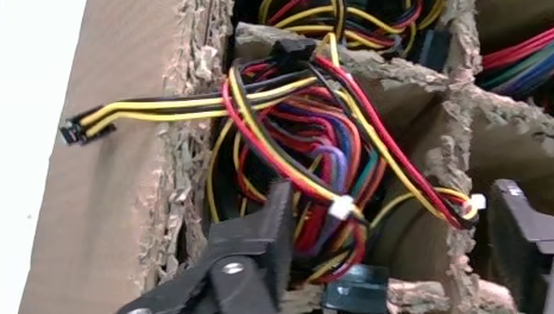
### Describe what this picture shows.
A dark gripper is reaching over a cardboard box split into compartments by rough-edged dividers, with bundles of red, yellow, black and other colored cables inside.

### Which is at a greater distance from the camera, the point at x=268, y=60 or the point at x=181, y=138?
the point at x=268, y=60

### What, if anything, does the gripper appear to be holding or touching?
The gripper's jaws are open around some bundled wires, and it doesn't appear to be holding anything firmly.

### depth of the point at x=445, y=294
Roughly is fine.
18 centimeters

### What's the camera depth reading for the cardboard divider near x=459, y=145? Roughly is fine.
20 centimeters

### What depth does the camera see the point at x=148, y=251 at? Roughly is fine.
15 centimeters

